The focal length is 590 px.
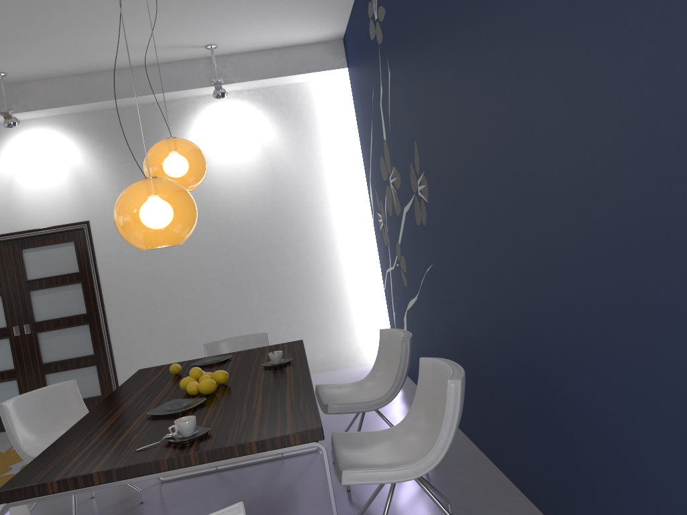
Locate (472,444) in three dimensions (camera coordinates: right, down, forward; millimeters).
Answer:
(823, 1195, 3791)

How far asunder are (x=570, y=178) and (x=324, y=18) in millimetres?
4200

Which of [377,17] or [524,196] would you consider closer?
[524,196]

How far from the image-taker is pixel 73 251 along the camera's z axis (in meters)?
6.35

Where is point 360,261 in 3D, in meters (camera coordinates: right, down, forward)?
(0.19, 0.04, 6.63)

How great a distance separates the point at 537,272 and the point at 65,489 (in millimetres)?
1918

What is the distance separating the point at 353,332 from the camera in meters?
6.64

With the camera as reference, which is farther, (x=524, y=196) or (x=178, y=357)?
(x=178, y=357)

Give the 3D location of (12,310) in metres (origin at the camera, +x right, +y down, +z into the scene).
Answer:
(-3.50, 0.56, 6.28)

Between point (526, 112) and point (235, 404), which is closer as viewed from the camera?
point (526, 112)

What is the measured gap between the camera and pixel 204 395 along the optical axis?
2.92 m

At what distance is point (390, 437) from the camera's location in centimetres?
281

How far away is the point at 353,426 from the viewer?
14.9 feet

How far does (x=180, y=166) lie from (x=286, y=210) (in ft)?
10.7

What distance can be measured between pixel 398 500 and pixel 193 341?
3.82 meters

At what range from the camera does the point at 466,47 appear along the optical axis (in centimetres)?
277

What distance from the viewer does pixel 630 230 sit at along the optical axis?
1718 mm

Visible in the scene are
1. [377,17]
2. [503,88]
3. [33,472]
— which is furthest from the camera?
[377,17]

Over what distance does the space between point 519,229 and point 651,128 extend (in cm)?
99

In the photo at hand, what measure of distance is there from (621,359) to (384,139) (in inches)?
134

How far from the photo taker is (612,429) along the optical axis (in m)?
2.02

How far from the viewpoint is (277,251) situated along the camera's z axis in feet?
21.4

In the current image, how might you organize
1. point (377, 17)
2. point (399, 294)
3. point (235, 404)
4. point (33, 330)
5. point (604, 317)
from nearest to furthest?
1. point (604, 317)
2. point (235, 404)
3. point (377, 17)
4. point (399, 294)
5. point (33, 330)
